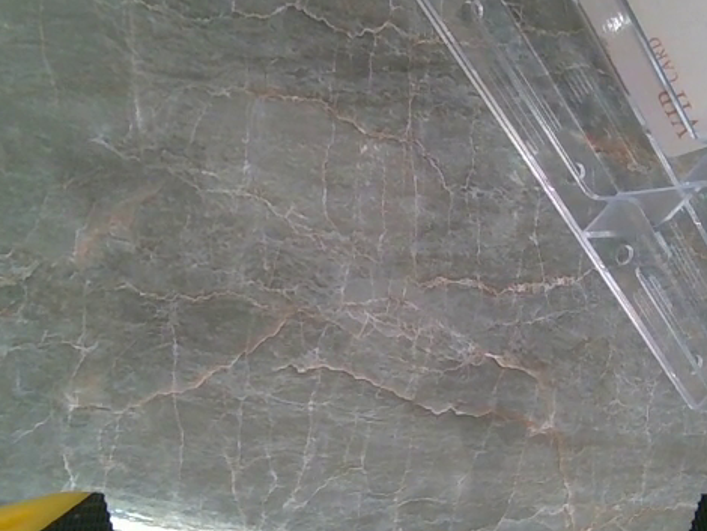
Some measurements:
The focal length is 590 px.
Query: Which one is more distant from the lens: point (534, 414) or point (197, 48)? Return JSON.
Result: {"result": "point (534, 414)"}
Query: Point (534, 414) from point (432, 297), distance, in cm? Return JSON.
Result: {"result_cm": 6.2}
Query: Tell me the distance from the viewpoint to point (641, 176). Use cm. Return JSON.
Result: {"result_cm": 20.6}
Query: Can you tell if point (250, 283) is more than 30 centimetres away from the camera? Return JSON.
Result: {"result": false}
